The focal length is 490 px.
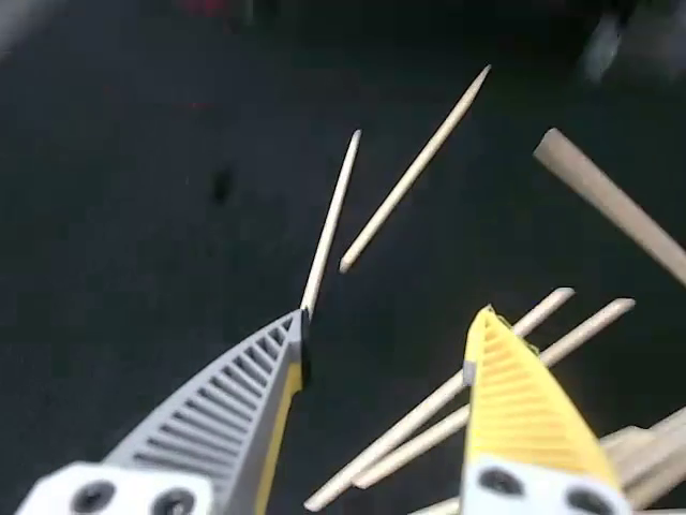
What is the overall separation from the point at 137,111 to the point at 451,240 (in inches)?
10.88

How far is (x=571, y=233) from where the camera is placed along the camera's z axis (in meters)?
0.333

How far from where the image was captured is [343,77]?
1.363ft

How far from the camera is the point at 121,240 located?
0.349 meters

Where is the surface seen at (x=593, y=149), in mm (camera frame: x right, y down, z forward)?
(196, -76, 367)

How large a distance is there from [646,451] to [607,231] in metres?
0.141

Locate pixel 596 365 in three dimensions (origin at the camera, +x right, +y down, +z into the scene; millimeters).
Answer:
(157, 68, 291)

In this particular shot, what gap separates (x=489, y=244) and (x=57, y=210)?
31.3 cm

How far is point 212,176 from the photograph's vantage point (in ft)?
1.223

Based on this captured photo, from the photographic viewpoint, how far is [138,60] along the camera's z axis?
43.8 centimetres

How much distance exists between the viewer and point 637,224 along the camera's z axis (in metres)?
0.336

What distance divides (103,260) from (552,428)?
0.324 m

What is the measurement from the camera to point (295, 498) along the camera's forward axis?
263mm

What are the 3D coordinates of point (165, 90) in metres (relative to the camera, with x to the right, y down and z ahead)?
(-0.141, -0.137, 0.417)

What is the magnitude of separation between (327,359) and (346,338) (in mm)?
18

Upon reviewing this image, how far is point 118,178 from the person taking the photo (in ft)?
1.229

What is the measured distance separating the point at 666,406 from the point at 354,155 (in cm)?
25.7

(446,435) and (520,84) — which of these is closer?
(446,435)

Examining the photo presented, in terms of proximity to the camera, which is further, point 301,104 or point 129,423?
point 301,104

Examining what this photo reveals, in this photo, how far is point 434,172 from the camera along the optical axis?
363 millimetres
